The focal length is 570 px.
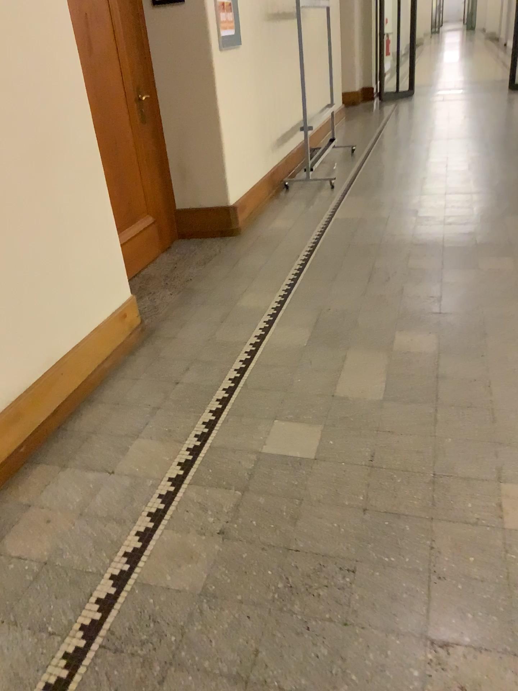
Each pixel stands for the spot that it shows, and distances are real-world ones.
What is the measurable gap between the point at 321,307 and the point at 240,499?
56.8 inches

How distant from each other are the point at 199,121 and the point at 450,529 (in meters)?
3.29

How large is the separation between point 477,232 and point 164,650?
3333mm

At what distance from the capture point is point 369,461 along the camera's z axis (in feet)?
6.51

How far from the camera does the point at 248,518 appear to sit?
181cm

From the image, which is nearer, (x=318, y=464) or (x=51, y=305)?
(x=318, y=464)

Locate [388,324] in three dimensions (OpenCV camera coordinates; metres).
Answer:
(0.65, -0.07, 2.85)

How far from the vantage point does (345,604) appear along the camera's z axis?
1.51 m

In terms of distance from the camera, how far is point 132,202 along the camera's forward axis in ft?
12.3

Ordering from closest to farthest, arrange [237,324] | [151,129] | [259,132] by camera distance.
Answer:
[237,324] → [151,129] → [259,132]

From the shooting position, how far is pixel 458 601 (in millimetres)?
1481

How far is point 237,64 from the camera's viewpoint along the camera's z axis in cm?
417

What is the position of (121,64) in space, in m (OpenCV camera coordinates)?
(-0.83, -1.67, 3.51)

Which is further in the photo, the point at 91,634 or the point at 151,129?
the point at 151,129

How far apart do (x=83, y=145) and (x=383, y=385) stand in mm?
1629

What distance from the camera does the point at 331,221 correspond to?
435 cm

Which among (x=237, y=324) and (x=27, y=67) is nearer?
(x=27, y=67)

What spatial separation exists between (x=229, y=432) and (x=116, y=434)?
0.45 meters

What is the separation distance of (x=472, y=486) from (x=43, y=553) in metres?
1.36

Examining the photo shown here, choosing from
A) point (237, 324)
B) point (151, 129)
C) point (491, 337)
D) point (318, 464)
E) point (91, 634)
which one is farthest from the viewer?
point (151, 129)

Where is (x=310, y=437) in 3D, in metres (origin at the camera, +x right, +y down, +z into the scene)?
(0.19, 0.37, 2.13)

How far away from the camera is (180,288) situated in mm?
3502

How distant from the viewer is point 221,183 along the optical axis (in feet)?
13.9
